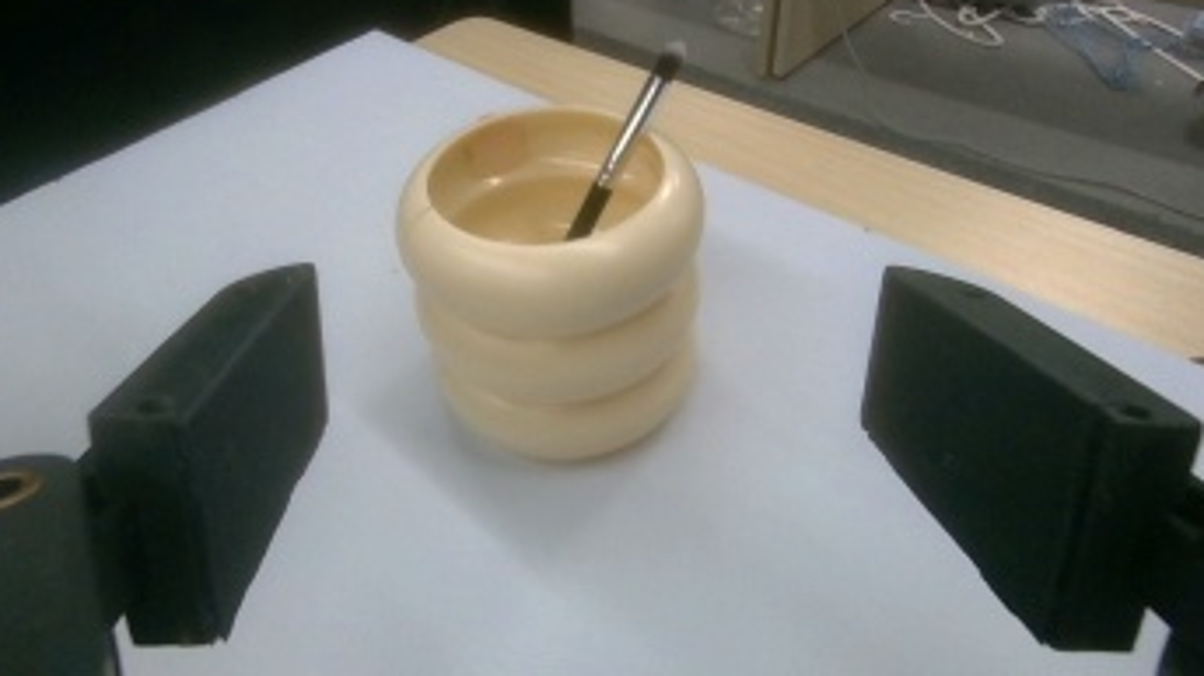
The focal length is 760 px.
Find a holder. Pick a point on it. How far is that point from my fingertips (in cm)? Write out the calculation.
Where the fingertips would meet: at (583, 314), depth ≈ 11.2 cm
Holder: at (554, 285), depth ≈ 21.9 cm
Ahead = object depth - fingertip depth = 21.9 - 11.2 = 10.7 cm
Right of the fingertips ≈ 0.0 cm
Down from the fingertips ≈ 0.0 cm
Total distance = √(ahead² + right² + down²) = √(10.7² + 0.0² + 0.0²) = 10.7 cm
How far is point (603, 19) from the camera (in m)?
2.231
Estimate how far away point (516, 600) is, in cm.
24.4
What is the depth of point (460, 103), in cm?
49.2
